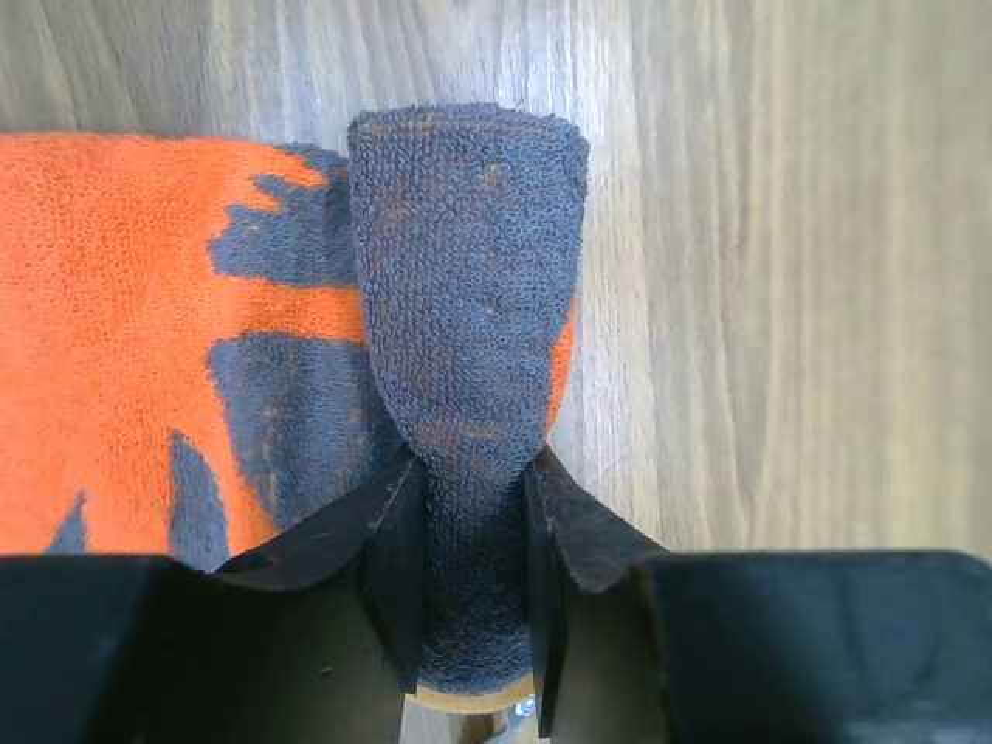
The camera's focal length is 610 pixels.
> How far are the pincers' tips from the towel near (236, 318)?
[A] 0.035 m
[B] 0.111 m
[C] 0.198 m
[D] 0.063 m
[D]
